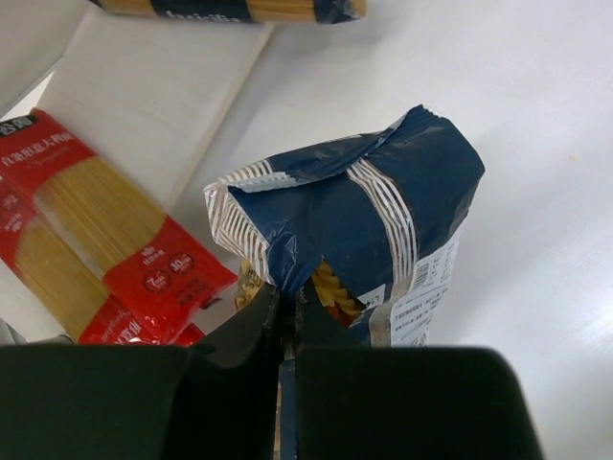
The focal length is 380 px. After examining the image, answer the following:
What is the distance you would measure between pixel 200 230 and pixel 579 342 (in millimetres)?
380

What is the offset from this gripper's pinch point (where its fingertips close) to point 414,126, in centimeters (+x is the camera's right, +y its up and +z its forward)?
(5.0, 6.0, 0.3)

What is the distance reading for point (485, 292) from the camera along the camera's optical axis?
34.4cm

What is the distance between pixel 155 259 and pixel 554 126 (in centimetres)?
37.6

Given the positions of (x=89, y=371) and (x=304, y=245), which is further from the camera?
(x=304, y=245)

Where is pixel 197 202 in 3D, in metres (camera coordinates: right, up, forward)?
(-0.122, 0.035, 0.422)

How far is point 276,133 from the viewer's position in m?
0.408

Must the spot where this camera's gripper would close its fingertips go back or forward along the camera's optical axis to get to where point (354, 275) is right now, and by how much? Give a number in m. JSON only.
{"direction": "back", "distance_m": 0.022}

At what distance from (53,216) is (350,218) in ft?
0.998

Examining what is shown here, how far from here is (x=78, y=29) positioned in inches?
15.57

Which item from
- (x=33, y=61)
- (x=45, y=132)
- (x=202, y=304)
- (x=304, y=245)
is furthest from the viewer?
(x=33, y=61)

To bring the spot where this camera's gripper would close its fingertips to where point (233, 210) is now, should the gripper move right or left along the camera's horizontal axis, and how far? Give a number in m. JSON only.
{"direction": "left", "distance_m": 0.018}

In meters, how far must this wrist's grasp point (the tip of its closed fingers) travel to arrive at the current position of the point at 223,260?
0.271

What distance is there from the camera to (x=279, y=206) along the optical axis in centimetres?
12.4

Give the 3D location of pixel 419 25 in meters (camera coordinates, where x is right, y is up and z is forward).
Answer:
(0.116, 0.214, 0.383)

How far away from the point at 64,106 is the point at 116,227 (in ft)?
0.558

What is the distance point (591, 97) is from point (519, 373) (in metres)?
0.258

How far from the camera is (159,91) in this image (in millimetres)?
369

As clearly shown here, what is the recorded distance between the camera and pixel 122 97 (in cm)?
37.7

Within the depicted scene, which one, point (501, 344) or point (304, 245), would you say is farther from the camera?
point (501, 344)

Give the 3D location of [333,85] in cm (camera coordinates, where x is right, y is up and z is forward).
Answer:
(2.9, 15.7, 39.8)

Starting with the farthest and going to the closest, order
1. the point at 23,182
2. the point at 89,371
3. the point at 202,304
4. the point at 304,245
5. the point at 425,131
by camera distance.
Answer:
the point at 23,182
the point at 202,304
the point at 425,131
the point at 304,245
the point at 89,371

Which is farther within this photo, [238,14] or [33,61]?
[33,61]

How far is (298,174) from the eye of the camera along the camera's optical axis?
131 mm

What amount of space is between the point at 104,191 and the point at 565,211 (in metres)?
0.415

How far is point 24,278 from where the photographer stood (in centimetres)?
35.0

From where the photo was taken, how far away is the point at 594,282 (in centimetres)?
32.4
